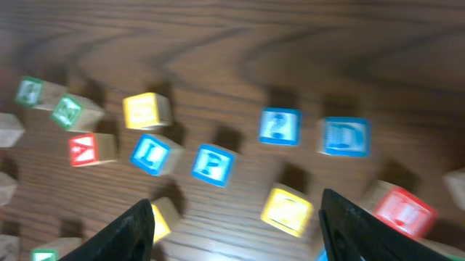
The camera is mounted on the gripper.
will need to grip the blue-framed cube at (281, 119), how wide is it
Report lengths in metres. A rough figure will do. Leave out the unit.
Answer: 0.03
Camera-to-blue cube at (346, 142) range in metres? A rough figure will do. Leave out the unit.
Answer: 0.18
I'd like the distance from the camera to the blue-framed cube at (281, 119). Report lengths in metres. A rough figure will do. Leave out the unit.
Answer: 0.19
